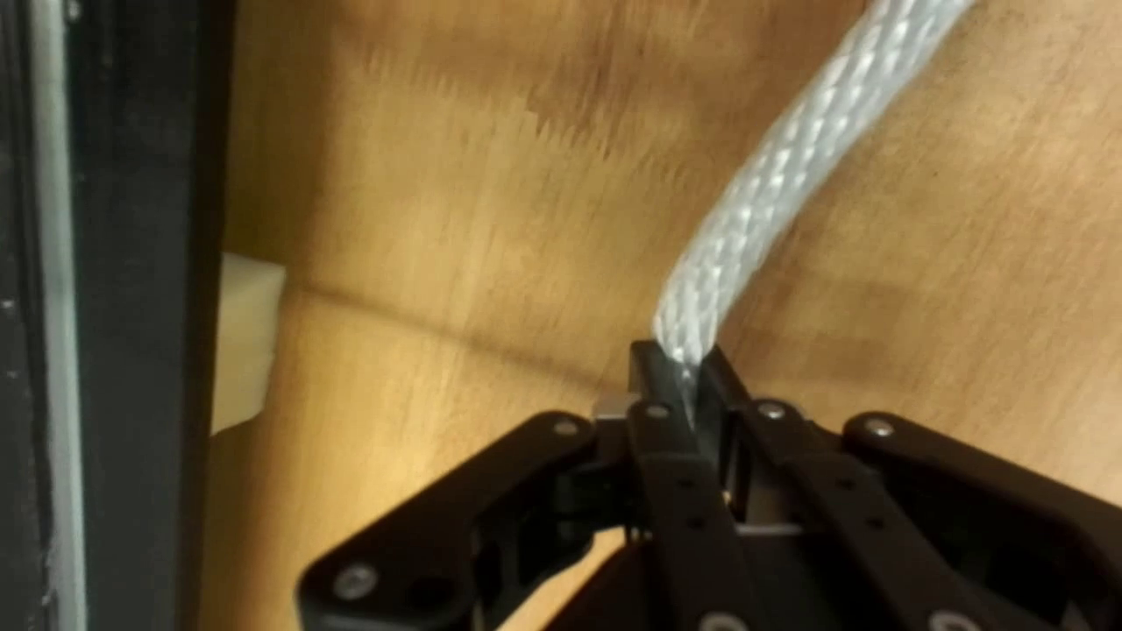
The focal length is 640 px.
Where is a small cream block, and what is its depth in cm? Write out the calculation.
Location: (244, 345)
Opposite edges: (243, 423), (254, 259)
Span in the image = sqrt((254 - 243)^2 + (423 - 259)^2) = 164 px
Real span: about 5.3 cm
Depth = focal length * real span / span in the image = 640 * 5.3 / 164 = 20.7 cm
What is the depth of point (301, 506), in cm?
23.0
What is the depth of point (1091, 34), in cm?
14.3
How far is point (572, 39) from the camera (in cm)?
16.0
